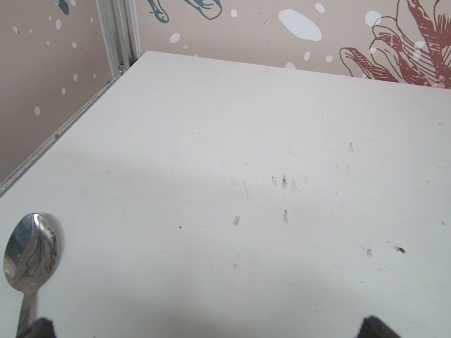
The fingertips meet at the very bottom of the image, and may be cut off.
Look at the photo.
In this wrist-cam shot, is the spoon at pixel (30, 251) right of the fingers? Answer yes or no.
no
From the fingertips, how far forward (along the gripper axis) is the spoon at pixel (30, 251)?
9.4 cm
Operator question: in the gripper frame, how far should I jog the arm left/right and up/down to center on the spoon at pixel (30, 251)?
left by 11.7 cm; down by 5.7 cm
